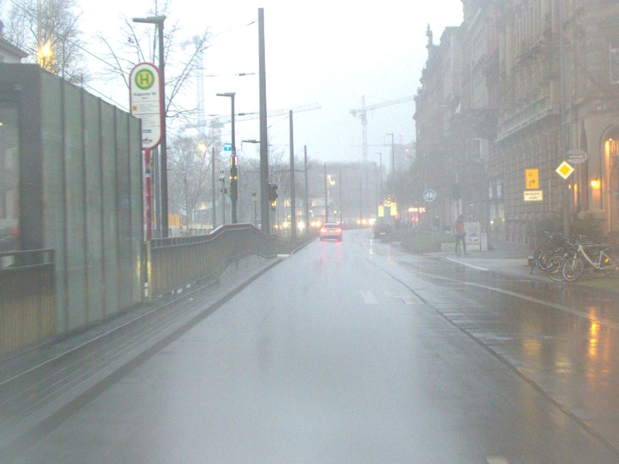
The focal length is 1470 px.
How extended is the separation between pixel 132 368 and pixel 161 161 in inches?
400

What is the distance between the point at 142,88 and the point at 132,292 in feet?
19.0

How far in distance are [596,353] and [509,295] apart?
3470 mm

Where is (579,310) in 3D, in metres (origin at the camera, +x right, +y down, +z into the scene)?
(8.07, 2.33, 43.83)

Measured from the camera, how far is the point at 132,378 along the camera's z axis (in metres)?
13.5

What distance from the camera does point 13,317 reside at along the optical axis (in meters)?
11.5

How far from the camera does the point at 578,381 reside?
4385 cm

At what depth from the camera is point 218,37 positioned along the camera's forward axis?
26647mm

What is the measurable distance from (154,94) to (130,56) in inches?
122

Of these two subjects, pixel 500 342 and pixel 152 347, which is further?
pixel 500 342

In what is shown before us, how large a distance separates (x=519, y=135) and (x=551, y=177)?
2194 millimetres

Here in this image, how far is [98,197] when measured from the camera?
18.0 meters

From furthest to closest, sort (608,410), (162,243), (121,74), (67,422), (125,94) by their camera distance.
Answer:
(608,410) → (121,74) → (125,94) → (162,243) → (67,422)

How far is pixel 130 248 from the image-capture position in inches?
733

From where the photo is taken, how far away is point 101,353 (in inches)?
590

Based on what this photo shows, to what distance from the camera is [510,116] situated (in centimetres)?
4402

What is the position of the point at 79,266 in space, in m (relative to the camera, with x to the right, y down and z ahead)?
(-2.35, 0.35, 15.13)

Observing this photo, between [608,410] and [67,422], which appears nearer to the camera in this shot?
[67,422]

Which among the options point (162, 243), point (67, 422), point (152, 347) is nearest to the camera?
point (67, 422)

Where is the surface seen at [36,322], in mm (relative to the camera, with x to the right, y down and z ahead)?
(-2306, 762, 12519)

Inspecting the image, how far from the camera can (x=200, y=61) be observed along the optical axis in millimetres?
26589

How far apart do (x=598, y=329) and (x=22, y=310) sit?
33.6m

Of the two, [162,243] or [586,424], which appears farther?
[586,424]
